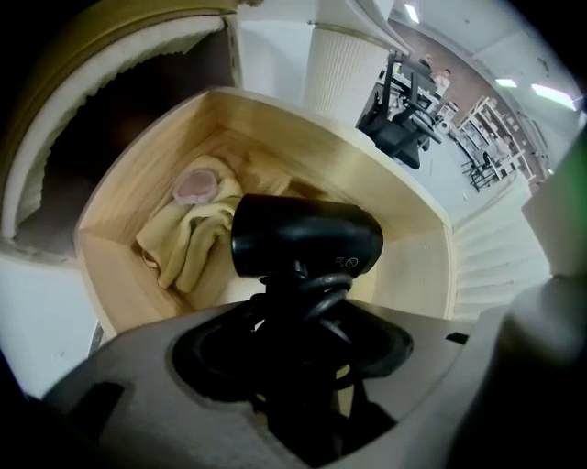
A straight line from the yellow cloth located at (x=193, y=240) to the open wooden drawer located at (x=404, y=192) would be 8.8 in long.
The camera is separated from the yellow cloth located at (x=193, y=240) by 5.6 in.
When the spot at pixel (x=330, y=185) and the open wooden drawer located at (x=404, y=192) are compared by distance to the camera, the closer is the open wooden drawer located at (x=404, y=192).
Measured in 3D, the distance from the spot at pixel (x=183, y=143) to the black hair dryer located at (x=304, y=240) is 7.2 in.
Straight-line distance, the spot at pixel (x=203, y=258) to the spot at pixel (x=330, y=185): 6.8 in.
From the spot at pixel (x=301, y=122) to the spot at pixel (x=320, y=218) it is 3.5 in.
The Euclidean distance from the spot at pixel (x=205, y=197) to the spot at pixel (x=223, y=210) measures 1.3 in.
